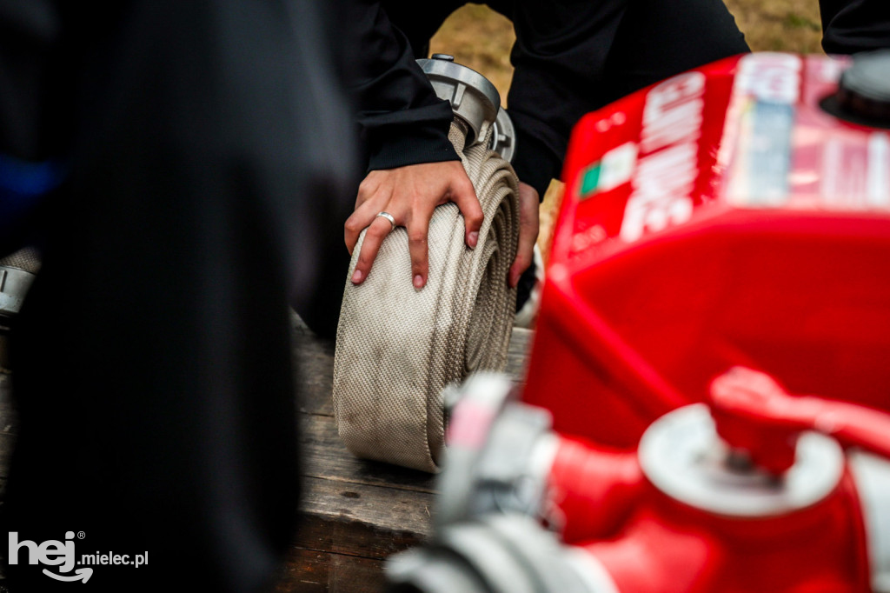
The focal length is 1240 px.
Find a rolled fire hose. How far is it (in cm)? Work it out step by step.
Position in the image: (430, 316)
Opposite edges: (373, 458), (497, 99)
Apparent size = √((497 − 373)² + (458 − 99)²) = 380 px
Actual size ≈ 32.7 cm
Distance = focal length × actual size / apparent size = 1240 × 32.7 / 380 = 106.7 cm
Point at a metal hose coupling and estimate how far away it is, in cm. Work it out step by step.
Position in the image: (472, 103)
Opposite edges: (433, 54), (515, 152)
Apparent size = √((515 − 433)² + (152 − 54)²) = 128 px
Actual size ≈ 12.7 cm
Distance = focal length × actual size / apparent size = 1240 × 12.7 / 128 = 123.0 cm
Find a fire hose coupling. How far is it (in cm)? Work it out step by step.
Position in the image: (493, 452)
Opposite edges: (489, 511), (498, 374)
Apparent size = √((498 − 489)² + (511 − 374)²) = 137 px
Actual size ≈ 8.0 cm
Distance = focal length × actual size / apparent size = 1240 × 8.0 / 137 = 72.4 cm
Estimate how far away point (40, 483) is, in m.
0.837
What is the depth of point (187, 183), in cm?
78.1
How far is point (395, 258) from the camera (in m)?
1.065
